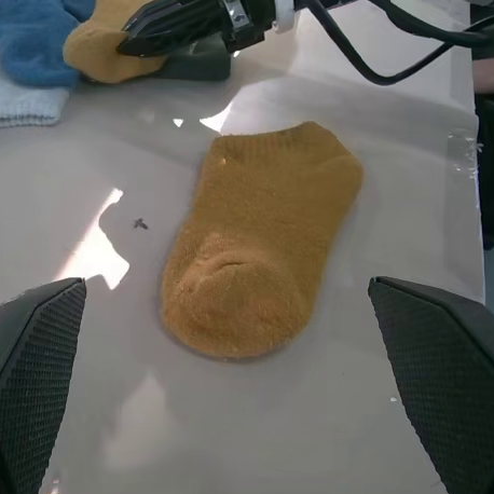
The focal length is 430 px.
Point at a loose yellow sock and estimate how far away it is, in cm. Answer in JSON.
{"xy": [258, 248], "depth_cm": 21.1}
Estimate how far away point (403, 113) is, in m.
0.338
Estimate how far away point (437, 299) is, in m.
0.078
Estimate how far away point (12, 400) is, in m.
0.064
